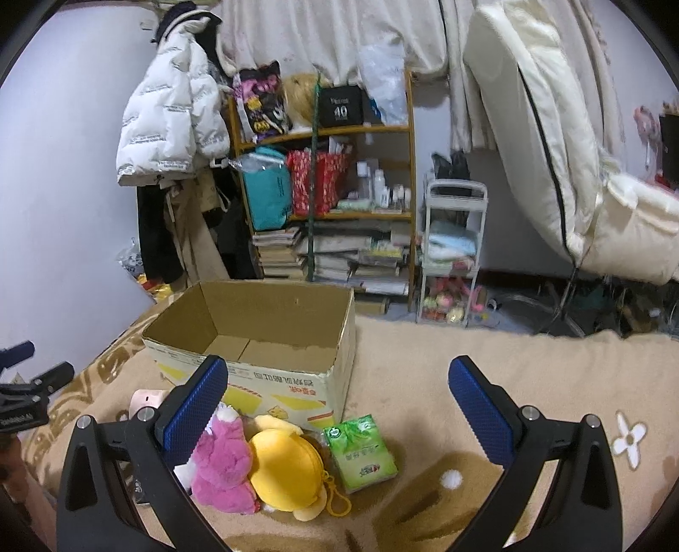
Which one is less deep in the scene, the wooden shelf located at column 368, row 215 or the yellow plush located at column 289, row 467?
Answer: yellow plush
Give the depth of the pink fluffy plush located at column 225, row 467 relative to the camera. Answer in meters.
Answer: 0.163
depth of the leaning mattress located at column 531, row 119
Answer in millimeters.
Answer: 385
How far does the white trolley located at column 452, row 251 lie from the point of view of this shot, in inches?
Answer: 31.3
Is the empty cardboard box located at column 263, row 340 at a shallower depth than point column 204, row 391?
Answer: no
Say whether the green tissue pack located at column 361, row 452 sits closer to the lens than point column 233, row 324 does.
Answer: yes
